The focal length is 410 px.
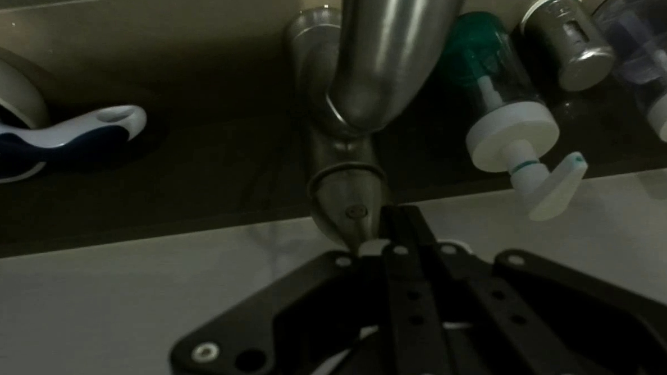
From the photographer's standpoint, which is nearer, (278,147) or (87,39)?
(87,39)

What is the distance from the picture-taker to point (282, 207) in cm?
35.3

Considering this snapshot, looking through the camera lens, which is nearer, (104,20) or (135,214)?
(104,20)

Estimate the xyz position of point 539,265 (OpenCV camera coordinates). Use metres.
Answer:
(0.059, 0.022, 0.118)

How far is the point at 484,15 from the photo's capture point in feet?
1.081

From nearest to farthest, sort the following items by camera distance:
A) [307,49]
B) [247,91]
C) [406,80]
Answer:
1. [406,80]
2. [307,49]
3. [247,91]

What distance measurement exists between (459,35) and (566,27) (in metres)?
0.075

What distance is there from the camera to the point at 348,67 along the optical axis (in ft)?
0.450

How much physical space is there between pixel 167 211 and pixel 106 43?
0.139 metres

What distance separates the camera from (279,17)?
0.306 meters

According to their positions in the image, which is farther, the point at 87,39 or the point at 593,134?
the point at 593,134

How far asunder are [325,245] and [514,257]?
0.238 metres

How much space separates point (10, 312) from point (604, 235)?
0.496 m

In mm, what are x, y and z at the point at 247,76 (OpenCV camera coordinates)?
(-72, -93, 345)

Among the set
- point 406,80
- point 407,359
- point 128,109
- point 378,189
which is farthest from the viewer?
point 128,109

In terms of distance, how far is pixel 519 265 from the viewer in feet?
0.387

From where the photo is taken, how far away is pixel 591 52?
29.1cm

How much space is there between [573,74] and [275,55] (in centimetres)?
22.5

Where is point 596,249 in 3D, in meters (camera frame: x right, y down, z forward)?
(0.220, 0.052, 0.346)

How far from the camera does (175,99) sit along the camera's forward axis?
35.6 cm

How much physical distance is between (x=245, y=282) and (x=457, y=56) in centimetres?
25.2

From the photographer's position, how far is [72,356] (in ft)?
1.051

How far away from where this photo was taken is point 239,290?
33.9cm
